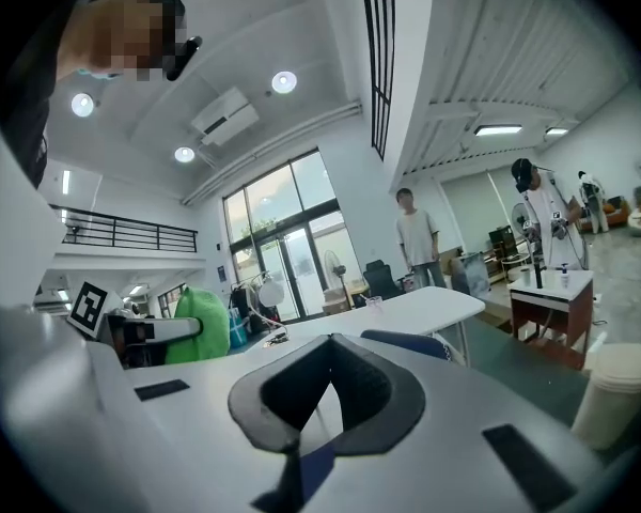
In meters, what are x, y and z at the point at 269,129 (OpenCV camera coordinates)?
(-1.457, -3.521, 3.771)

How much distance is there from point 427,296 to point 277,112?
528.3cm

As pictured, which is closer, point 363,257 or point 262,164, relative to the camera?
point 363,257

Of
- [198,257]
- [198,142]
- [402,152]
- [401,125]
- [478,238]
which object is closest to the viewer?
[401,125]

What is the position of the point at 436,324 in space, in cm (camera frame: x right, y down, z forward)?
(42.9, 25.5, 49.5)

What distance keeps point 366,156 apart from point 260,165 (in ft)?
9.706

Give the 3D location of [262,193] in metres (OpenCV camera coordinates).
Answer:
(-1.776, -1.887, 4.618)

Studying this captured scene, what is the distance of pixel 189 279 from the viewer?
507.5 cm

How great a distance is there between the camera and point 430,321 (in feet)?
1.772

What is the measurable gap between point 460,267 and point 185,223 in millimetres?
7642

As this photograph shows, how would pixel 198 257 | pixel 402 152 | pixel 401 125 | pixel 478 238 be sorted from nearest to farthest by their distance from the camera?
pixel 401 125 → pixel 402 152 → pixel 478 238 → pixel 198 257

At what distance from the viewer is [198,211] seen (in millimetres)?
5082

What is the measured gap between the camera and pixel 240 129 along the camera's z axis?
10.990 feet

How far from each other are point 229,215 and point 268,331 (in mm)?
3872

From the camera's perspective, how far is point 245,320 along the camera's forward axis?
13.053ft

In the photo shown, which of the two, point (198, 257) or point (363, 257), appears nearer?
point (363, 257)

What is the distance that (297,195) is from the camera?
13.944 ft

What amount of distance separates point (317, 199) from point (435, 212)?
285.2 centimetres

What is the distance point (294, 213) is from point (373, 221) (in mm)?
2083

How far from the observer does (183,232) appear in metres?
4.472

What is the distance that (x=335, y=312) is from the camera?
2.987 meters

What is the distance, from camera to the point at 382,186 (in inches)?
133.43

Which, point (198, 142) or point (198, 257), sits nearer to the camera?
point (198, 142)
